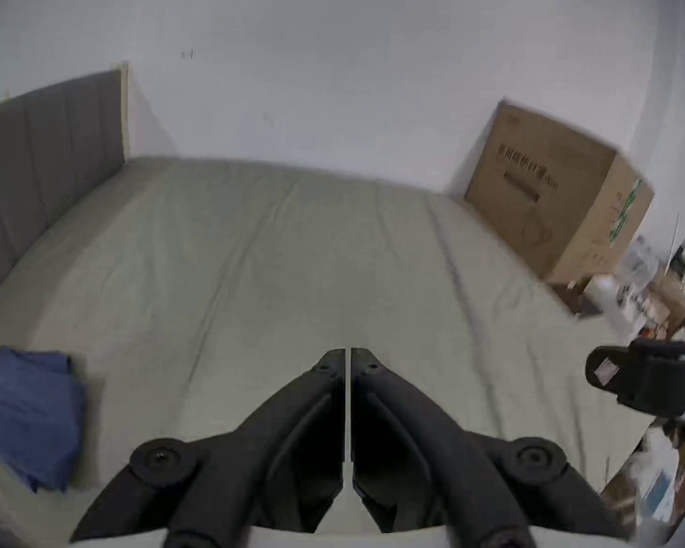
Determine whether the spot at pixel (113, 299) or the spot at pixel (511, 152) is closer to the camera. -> The spot at pixel (113, 299)
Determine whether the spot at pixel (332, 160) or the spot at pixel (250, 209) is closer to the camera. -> The spot at pixel (250, 209)
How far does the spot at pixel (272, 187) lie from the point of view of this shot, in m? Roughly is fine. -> 0.78 m
